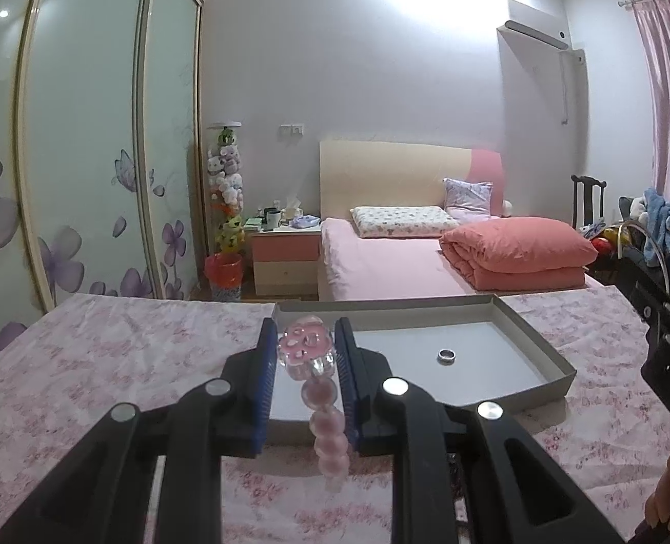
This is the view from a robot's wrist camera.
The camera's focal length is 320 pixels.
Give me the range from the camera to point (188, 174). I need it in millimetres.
1878 millimetres
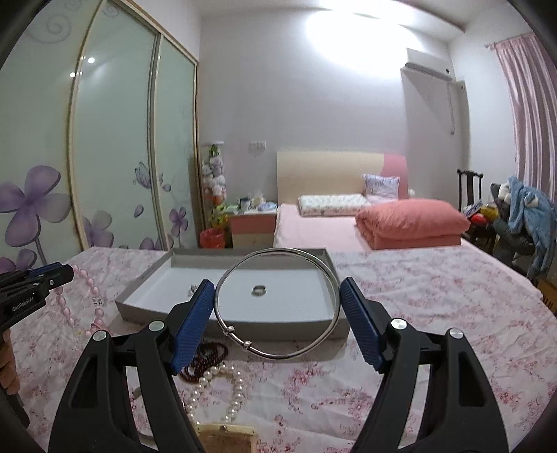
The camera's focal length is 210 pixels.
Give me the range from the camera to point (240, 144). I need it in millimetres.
2159 millimetres
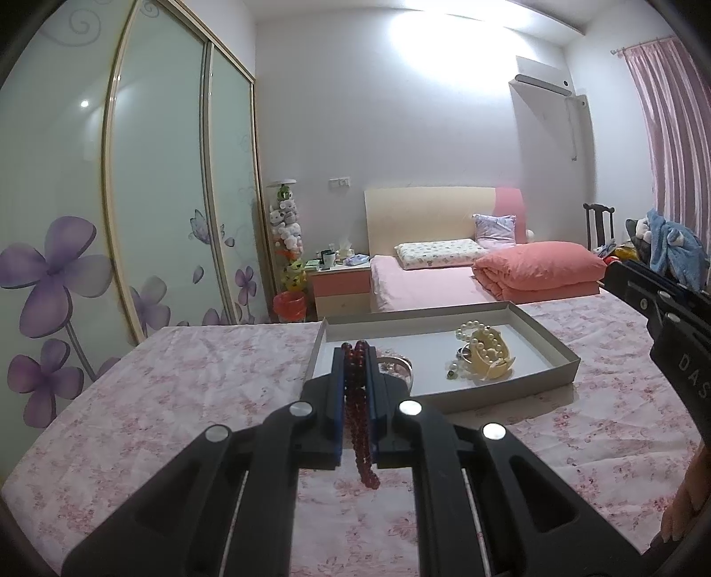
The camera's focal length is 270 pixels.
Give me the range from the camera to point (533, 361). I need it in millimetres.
305 millimetres
